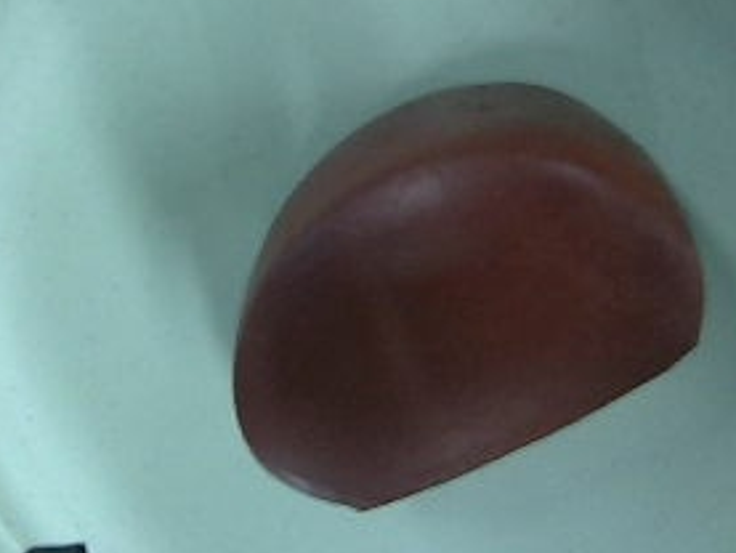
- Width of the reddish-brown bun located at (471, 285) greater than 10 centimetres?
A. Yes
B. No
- B.
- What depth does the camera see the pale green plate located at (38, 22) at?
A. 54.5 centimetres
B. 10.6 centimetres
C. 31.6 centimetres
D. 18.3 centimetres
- D.
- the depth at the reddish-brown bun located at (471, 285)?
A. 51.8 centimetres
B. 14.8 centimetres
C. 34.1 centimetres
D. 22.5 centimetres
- B.
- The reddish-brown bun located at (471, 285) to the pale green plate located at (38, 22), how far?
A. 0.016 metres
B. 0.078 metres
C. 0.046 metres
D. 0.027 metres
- B.
